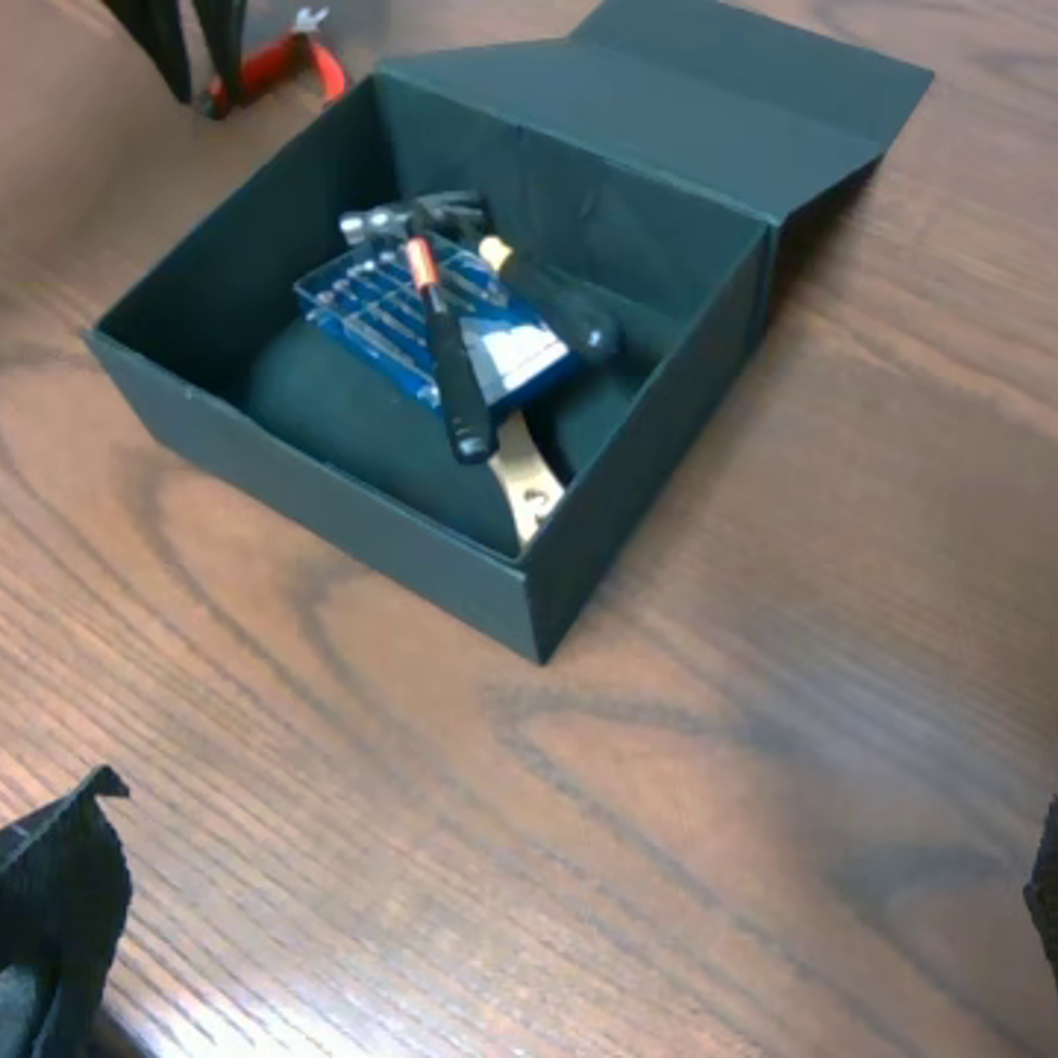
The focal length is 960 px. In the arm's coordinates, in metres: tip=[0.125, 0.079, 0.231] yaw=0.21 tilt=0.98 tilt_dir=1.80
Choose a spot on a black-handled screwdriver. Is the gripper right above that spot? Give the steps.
Black-handled screwdriver: pixel (456, 386)
Going straight down, the gripper lands at: (596, 1037)
Error right in the picture ≈ -0.050 m
Error up in the picture ≈ 0.210 m
Picture right, in the arm's axes = (cos(yaw), sin(yaw)) = (cos(0.21), sin(0.21)) = (0.978, 0.208)
Picture up, in the arm's axes = (-sin(yaw), cos(yaw)) = (-0.208, 0.978)
Move = error right × picture right + error up × picture up = -0.050 × (0.978, 0.208) + 0.210 × (-0.208, 0.978) = (-0.093, 0.195) m
Target = tip + move = (0.125, 0.079) + (-0.093, 0.195) = (0.032, 0.274) m
Distance to move = √((-0.093)² + 0.195²) = 0.216 m
Lined up (within 0.02 m)? 0.216 ≥ 0.02, so no
